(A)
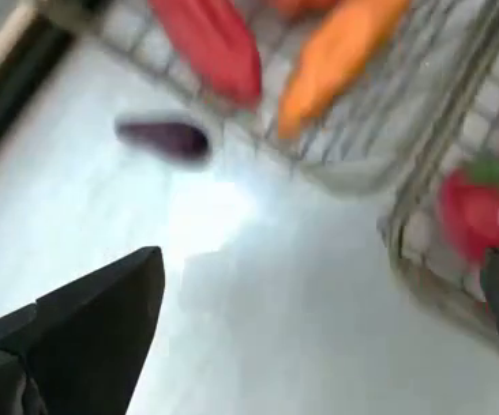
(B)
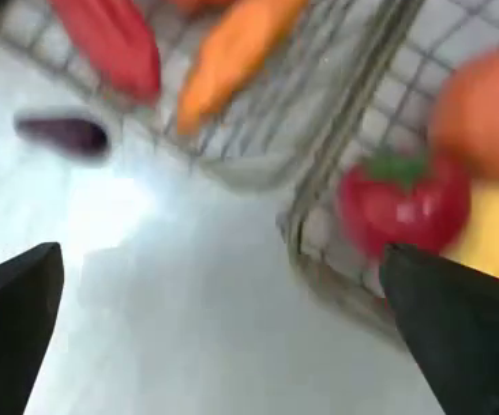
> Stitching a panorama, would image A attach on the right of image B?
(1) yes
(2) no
2
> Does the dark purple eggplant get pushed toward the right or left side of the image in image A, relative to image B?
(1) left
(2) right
2
